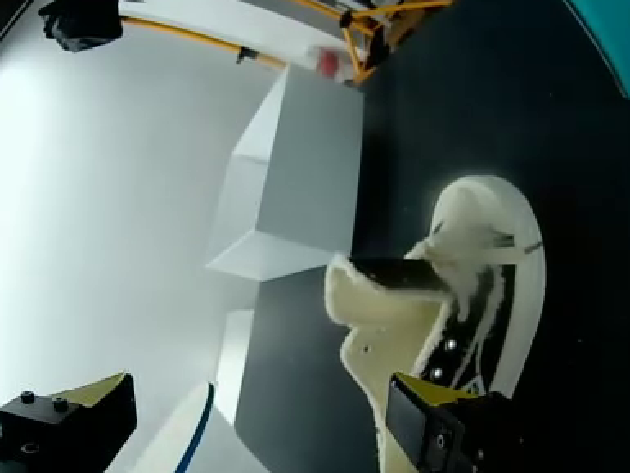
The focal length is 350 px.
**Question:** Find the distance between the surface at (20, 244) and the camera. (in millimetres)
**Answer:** The camera sees the surface at (20, 244) at a depth of 1189 millimetres.

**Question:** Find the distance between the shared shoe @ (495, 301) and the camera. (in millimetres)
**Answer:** The camera sees the shared shoe @ (495, 301) at a depth of 199 millimetres.

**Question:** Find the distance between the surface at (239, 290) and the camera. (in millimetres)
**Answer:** The camera sees the surface at (239, 290) at a depth of 1625 millimetres.

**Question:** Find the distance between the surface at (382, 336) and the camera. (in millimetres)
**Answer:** The camera sees the surface at (382, 336) at a depth of 246 millimetres.

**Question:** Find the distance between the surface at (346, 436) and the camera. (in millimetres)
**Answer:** The camera sees the surface at (346, 436) at a depth of 358 millimetres.

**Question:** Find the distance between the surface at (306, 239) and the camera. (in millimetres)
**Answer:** The camera sees the surface at (306, 239) at a depth of 455 millimetres.

